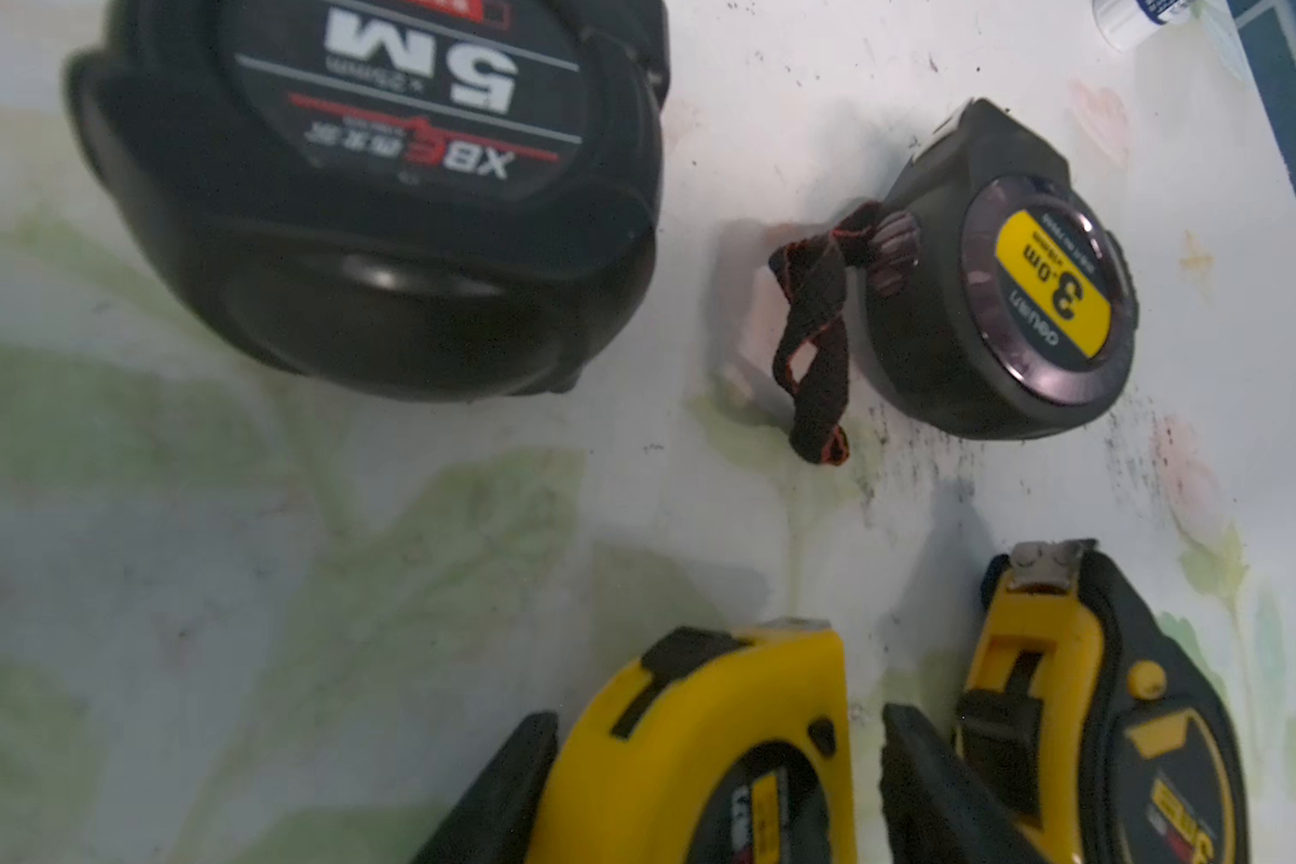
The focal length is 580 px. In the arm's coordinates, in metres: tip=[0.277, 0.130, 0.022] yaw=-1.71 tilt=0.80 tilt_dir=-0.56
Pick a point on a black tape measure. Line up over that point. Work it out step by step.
Black tape measure: pixel (365, 99)
Where the gripper would land: (710, 734)
Error right in the image ≈ -0.056 m
Error up in the image ≈ 0.075 m
Image right, in the arm's axes = (cos(yaw), sin(yaw)) = (cos(-1.71), sin(-1.71)) = (-0.139, -0.990)
Image up, in the arm's axes = (-sin(yaw), cos(yaw)) = (0.990, -0.139)
Move = error right * image right + error up * image up = -0.056 * (-0.139, -0.990) + 0.075 * (0.990, -0.139) = (0.082, 0.045) m
Target = tip + move = (0.277, 0.130) + (0.082, 0.045) = (0.359, 0.175) m
Distance to move = sqrt(0.082^2 + 0.045^2) = 0.094 m
Lined up already (within 0.02 m)? 0.094 >= 0.02, so no
